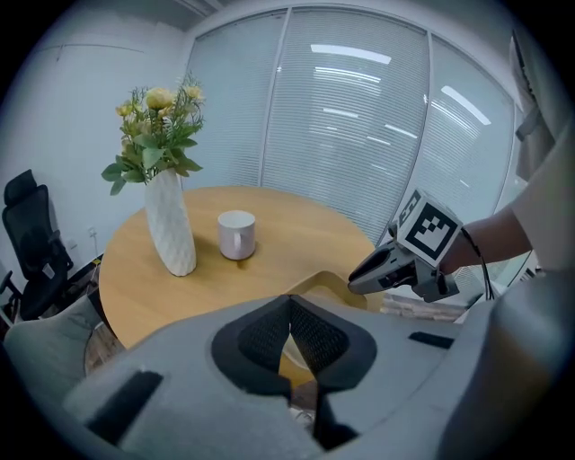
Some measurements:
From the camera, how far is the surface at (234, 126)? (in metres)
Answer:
0.916
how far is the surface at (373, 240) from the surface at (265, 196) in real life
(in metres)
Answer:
0.927
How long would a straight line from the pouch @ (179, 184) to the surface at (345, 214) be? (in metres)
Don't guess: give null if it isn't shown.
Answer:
null
